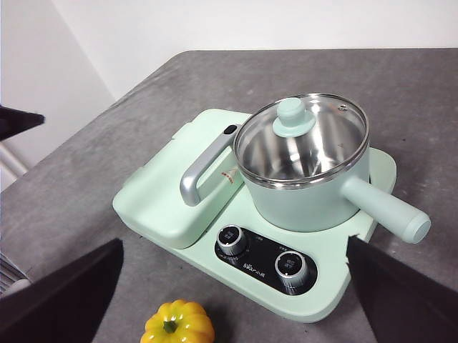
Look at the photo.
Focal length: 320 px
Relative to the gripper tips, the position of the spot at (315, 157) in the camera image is higher.
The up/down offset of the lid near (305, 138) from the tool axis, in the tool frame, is 29 mm down.
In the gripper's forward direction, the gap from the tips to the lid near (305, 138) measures 256 mm.
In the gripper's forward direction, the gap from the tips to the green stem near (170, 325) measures 167 mm.
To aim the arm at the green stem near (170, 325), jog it 71 mm to the left and 216 mm down.
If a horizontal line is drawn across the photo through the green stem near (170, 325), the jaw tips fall above it.
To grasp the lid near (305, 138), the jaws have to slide right.
